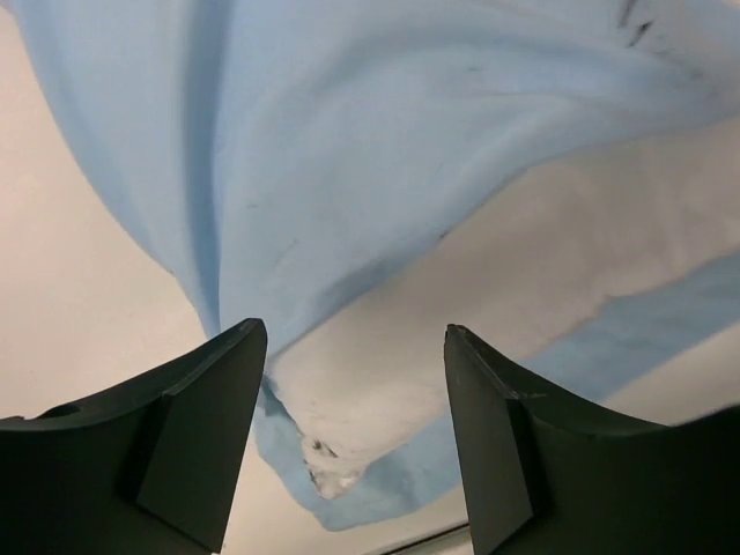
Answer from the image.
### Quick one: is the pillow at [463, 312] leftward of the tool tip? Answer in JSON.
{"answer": false}

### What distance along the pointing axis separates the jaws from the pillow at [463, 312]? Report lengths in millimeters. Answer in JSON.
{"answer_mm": 45}

